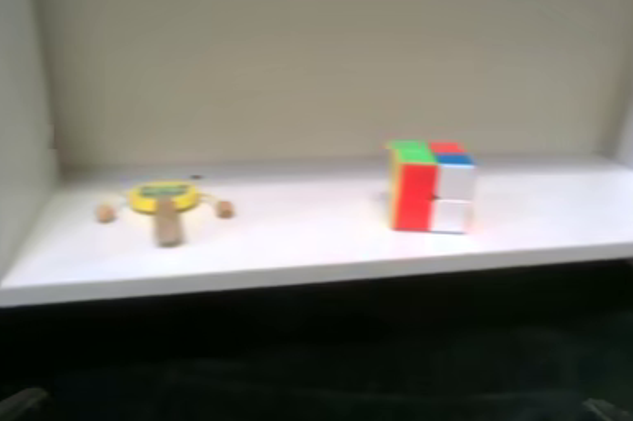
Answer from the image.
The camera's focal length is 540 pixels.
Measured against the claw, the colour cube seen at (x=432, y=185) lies right.
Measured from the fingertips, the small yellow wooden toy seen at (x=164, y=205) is twenty-nine centimetres away.
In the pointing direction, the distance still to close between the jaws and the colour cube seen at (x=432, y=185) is twenty-six centimetres.
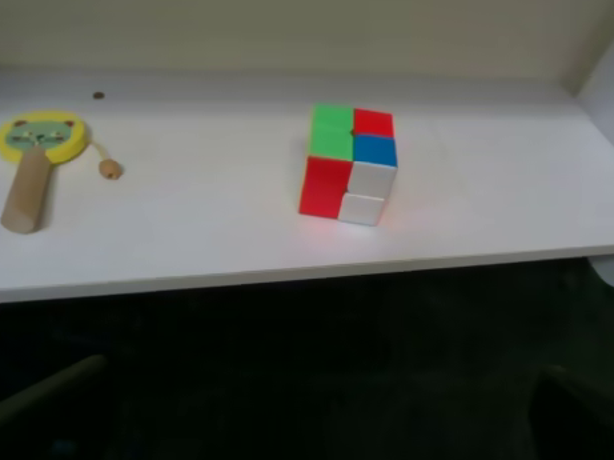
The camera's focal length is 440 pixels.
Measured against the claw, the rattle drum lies left.
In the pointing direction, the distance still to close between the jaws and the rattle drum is seventeen centimetres.
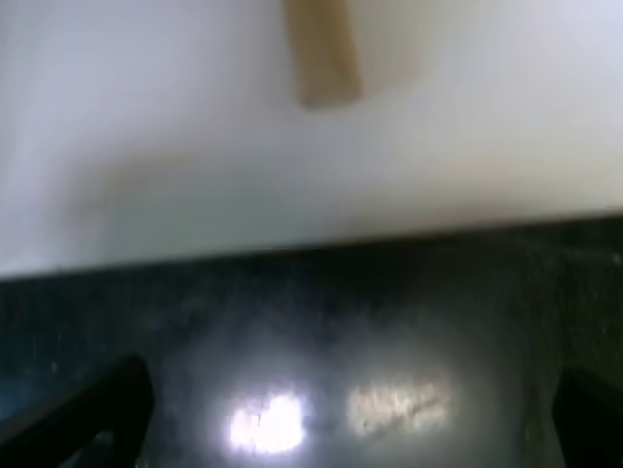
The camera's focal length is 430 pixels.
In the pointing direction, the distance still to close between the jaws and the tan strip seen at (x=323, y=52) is five centimetres.
